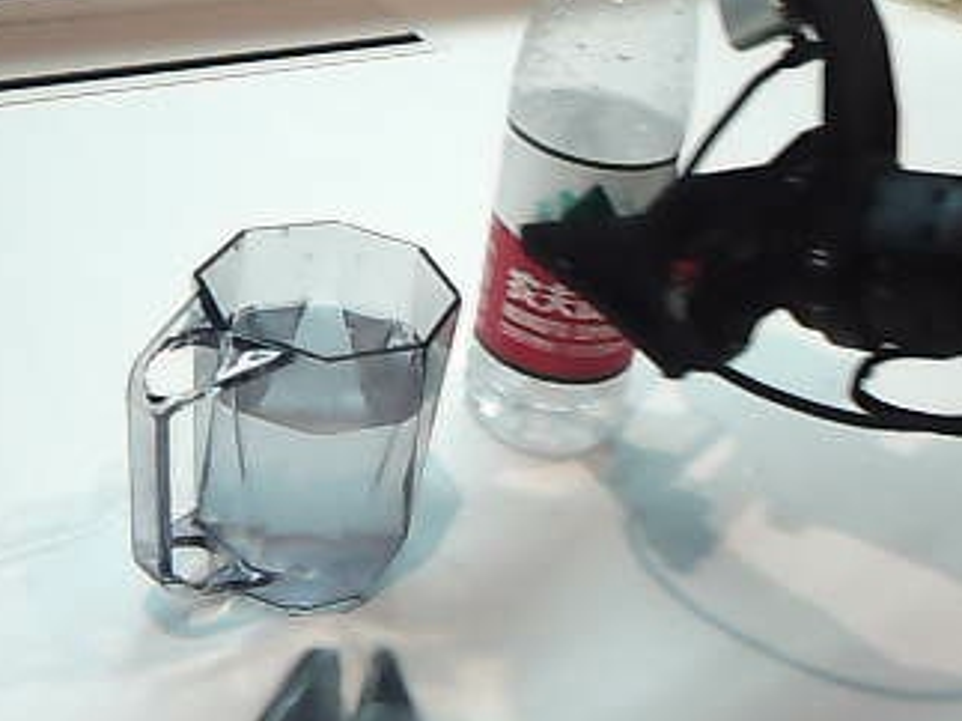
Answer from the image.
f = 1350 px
1. If I want to set a napkin beside the mug on the side away from the bottle at pixel x=606, y=70, which side of the mug is that in the image, right or left?
Left.
2. To carry something from the bottle at pixel x=606, y=70 over to the mug, which direction in the camera image does the arm travel, right or left?
Left.
